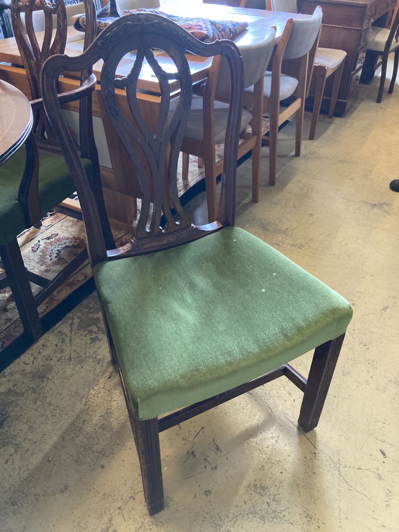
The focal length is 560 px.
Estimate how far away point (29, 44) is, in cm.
143.8
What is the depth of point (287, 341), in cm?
100.0
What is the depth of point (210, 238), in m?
1.210
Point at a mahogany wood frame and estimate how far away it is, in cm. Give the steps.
Location: (164, 196)
Edge pixels: (123, 17), (160, 509)
Size in the image = sqrt((160 - 123)**2 + (509 - 17)**2) = 493 px
Physical size ~ 97.6 cm
Distance from the camera = focal length * physical size / size in the image = 560 * 97.6 / 493 = 110.9 cm
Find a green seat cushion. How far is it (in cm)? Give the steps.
Location: (210, 316)
Edge pixels: (113, 335), (342, 297)
Size in the image = sqrt((342 - 113)**2 + (335 - 297)**2) = 232 px
Physical size ~ 43.3 cm
Distance from the camera = focal length * physical size / size in the image = 560 * 43.3 / 232 = 104.5 cm
